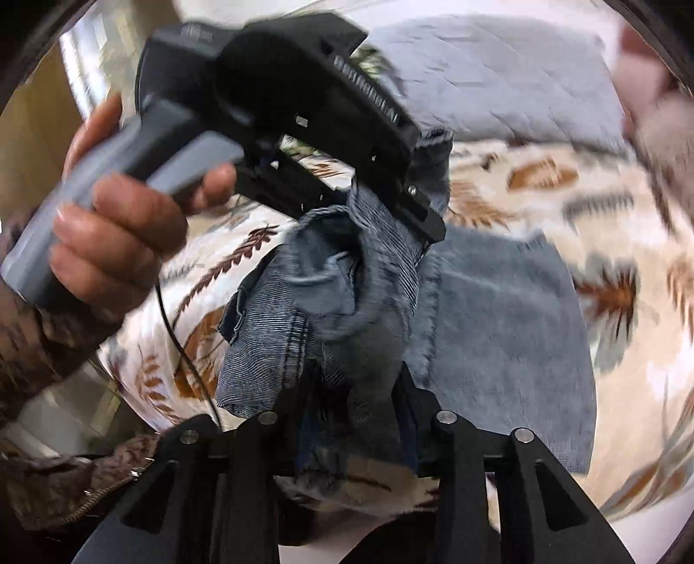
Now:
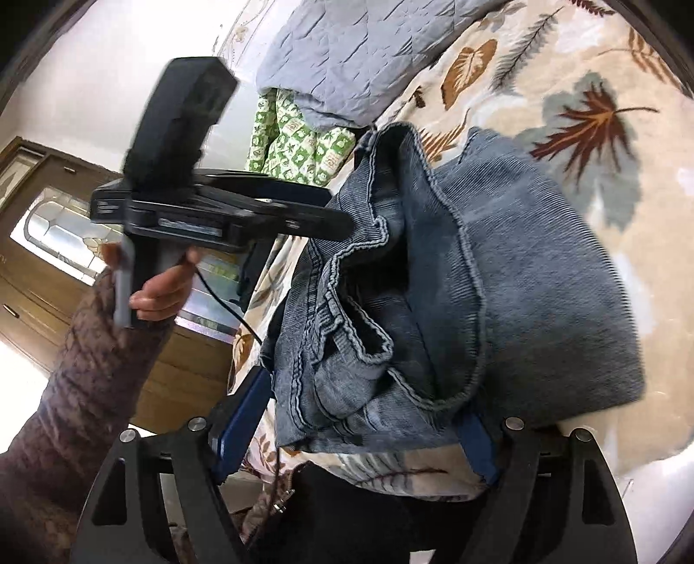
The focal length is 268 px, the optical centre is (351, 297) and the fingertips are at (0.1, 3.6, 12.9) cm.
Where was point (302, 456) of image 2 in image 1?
[200, 402]
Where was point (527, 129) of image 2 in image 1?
[573, 264]
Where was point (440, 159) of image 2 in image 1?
[490, 226]
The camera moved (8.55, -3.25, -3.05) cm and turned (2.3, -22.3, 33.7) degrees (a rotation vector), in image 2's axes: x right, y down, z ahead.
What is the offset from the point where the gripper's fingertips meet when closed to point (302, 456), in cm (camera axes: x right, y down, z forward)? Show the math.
Same point in image 1: (200, 402)
Lens distortion: noticeable, but triangulation still works here
Corrected for the turn = (200, 402) rotated by (-2.3, 22.3, -33.7) degrees = (388, 439)
Parallax in x = 388 − 302 = 86 px
Pixels from centre = 388 − 351 = 37 px
Depth = (focal length × move right − pixels from centre × move ahead) ÷ parallax = (268 × 8.55 − 37 × (-3.05)) ÷ 86 = (2291.4 − (-112.85)) ÷ 86 = 2404.25 ÷ 86 = 28.0 cm
Right of the camera ≈ -6.0 cm
Down from the camera ≈ 19.3 cm
Offset = (right, down, depth) − fingertips = (-6.0, 19.3, 28.0) − (0.1, 3.6, 12.9) = (-6.1, 15.7, 15.1) cm
Between the fingers? no
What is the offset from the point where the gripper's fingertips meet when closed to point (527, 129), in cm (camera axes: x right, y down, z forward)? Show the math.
Same point in image 1: (573, 264)
Lens distortion: too large to triangulate
Depth by eye ≈ 14.2 cm
Right of the camera ≈ 13.5 cm
Down from the camera ≈ -12.9 cm
Offset = (right, down, depth) − fingertips = (13.5, -12.9, 14.2) − (0.1, 3.6, 12.9) = (13.4, -16.5, 1.3) cm
Between the fingers? no
